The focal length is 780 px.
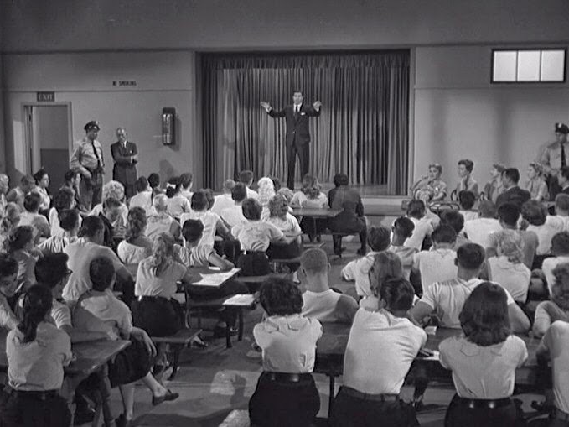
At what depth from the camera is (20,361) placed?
368cm

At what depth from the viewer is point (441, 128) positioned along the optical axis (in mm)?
13071

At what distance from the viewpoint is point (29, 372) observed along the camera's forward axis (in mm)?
3665

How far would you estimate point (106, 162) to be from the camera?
557 inches

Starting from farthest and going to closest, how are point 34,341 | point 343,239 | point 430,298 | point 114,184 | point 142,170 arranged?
point 142,170
point 343,239
point 114,184
point 430,298
point 34,341

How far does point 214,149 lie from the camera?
14.5m

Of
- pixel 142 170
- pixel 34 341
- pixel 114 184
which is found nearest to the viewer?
pixel 34 341

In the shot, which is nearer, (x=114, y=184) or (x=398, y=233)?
(x=398, y=233)

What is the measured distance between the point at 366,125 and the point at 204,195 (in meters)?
7.85

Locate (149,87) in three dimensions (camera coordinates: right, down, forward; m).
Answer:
(-2.40, -2.24, 13.93)

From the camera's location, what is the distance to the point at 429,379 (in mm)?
3971

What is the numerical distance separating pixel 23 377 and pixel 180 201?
17.9 feet

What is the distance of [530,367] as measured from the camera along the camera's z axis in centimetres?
374

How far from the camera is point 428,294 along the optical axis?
451cm

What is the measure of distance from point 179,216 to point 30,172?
6978 millimetres

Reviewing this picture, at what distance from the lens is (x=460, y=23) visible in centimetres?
1273

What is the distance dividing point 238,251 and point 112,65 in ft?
25.0

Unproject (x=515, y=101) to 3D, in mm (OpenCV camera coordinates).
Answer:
(3789, -1826, 12787)

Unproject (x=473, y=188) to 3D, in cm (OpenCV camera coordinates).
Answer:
(269, -36, 1109)

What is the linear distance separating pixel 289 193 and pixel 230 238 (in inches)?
100

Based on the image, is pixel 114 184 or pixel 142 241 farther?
pixel 114 184

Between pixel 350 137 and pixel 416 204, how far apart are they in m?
8.06

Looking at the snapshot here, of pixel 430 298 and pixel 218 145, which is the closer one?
pixel 430 298
